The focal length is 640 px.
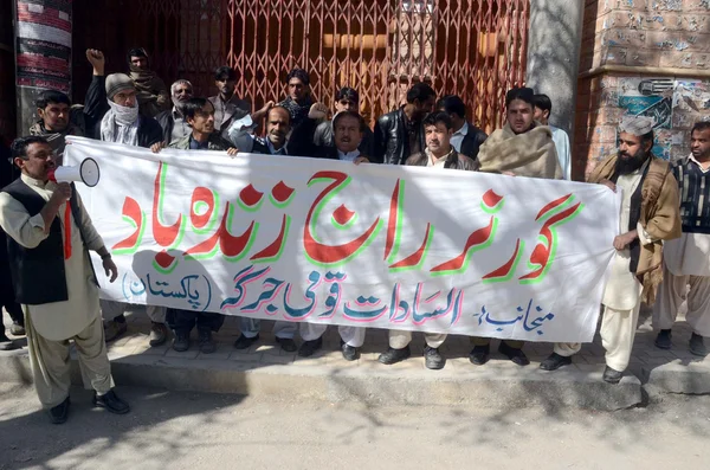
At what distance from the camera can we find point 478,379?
4074 millimetres

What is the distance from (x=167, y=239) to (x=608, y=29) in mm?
4231

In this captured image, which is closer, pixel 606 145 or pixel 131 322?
pixel 131 322

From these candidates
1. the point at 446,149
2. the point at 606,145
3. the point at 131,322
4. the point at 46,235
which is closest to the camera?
the point at 46,235

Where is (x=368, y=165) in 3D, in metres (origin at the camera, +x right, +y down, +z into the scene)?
(0.09, -0.45, 4.08)

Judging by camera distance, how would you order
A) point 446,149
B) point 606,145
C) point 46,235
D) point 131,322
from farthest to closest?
point 606,145, point 131,322, point 446,149, point 46,235

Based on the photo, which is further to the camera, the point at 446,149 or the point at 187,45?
the point at 187,45

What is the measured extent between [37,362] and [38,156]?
1175 millimetres

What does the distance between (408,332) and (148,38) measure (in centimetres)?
502

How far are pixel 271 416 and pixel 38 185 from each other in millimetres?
1872

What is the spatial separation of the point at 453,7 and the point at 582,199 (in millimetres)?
4304

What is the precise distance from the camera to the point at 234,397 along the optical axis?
409 centimetres

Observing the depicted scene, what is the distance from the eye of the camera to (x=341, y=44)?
7574 mm

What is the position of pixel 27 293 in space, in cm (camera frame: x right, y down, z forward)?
(-177, 31, 346)

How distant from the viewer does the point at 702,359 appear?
454 cm

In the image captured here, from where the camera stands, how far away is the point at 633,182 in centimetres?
398

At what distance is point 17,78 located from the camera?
531 centimetres

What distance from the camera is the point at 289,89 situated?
17.4 feet

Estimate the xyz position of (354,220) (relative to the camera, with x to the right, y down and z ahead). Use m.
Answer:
(0.00, -0.09, 4.13)

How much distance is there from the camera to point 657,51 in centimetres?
569

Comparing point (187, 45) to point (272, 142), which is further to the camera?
point (187, 45)

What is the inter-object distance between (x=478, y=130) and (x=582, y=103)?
5.61 feet

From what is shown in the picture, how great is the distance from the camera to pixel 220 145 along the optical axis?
173 inches
